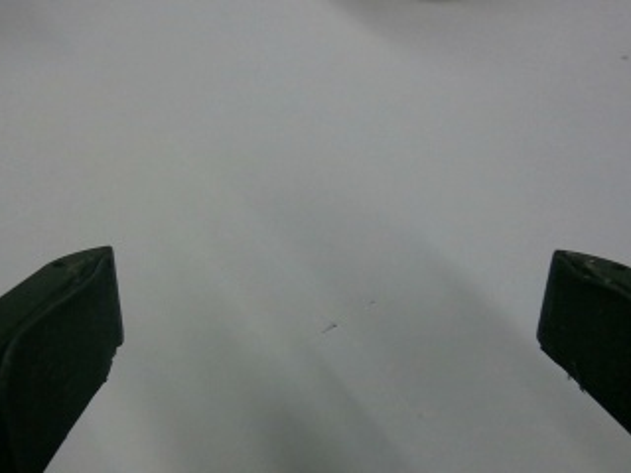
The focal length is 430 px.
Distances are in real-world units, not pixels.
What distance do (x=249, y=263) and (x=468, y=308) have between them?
0.283 ft

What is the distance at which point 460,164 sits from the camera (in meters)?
0.203

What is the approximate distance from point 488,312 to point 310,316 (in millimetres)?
67

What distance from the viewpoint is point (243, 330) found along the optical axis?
158mm

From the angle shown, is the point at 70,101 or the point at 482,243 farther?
the point at 70,101

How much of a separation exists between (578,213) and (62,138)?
0.240 meters

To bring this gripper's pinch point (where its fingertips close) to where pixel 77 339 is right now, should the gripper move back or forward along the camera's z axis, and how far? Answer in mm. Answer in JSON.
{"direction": "back", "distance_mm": 44}

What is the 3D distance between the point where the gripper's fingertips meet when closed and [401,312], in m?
0.063

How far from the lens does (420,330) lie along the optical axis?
0.528 feet

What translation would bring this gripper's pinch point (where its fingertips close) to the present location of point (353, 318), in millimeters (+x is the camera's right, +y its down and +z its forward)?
(12, 24, 49)

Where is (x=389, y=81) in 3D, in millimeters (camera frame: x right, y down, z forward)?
(39, -83, 231)

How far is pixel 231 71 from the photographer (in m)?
0.231

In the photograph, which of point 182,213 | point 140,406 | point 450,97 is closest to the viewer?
point 140,406

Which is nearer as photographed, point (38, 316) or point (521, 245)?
point (38, 316)

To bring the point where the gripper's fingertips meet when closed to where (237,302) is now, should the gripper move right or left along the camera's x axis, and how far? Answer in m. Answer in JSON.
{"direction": "left", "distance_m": 0.032}

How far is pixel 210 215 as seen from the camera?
0.599ft

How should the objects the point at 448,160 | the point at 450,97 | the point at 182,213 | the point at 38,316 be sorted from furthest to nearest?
the point at 450,97, the point at 448,160, the point at 182,213, the point at 38,316

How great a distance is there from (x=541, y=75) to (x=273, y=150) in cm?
15.3

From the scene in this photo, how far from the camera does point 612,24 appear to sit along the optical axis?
0.263 metres

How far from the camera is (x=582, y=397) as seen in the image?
15.1 centimetres

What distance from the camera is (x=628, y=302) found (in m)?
0.075

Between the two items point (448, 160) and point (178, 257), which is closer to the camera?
point (178, 257)

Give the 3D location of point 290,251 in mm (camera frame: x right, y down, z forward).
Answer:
(-10, 6, 175)

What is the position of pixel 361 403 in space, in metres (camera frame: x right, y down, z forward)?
(0.015, 0.057, 0.147)

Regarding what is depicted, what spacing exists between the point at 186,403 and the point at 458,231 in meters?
0.126

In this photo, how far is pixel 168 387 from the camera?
14.6cm
